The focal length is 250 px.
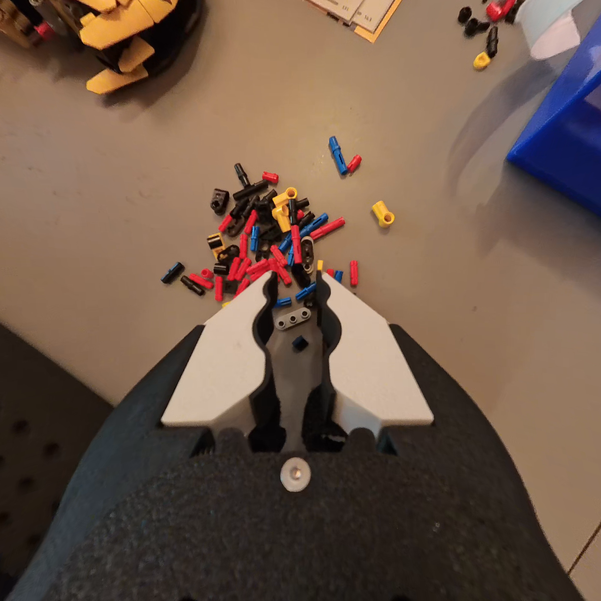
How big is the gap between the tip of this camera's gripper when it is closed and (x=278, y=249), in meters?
0.02

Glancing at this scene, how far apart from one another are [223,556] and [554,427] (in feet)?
0.70

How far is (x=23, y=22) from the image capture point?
16.3 centimetres

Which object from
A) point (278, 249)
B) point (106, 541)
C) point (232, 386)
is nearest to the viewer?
point (106, 541)

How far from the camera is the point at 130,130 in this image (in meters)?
0.17

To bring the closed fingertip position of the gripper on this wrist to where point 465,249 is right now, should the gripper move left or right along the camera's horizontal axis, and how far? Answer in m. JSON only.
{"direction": "right", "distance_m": 0.108}

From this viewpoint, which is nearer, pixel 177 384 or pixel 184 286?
pixel 177 384

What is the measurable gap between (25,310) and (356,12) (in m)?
0.29

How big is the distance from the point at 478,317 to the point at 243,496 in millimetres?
172

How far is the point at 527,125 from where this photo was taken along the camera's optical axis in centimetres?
16.0

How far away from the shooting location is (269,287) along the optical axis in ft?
0.39

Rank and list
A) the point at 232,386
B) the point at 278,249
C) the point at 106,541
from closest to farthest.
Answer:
1. the point at 106,541
2. the point at 232,386
3. the point at 278,249

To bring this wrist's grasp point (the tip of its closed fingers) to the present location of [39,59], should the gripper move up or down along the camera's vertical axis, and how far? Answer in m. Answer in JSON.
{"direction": "up", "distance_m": 0.149}

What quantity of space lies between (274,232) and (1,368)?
0.18 m

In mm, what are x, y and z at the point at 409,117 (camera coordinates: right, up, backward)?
(72, 121, -167)

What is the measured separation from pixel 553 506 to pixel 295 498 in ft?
0.71

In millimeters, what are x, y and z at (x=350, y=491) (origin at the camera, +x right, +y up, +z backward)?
(9, -36, -47)

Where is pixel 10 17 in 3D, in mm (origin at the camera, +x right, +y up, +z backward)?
(-182, 178, -158)

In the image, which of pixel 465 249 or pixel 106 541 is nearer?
pixel 106 541

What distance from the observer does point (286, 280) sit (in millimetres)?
160

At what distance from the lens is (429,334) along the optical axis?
0.16 metres

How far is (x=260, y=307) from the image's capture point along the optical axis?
10.3 centimetres

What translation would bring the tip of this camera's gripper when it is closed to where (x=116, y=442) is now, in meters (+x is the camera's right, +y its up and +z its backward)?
(-0.042, -0.048, 0.094)

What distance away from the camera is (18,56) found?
0.17m

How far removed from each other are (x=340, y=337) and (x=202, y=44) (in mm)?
218

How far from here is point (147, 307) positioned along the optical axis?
16.6 cm
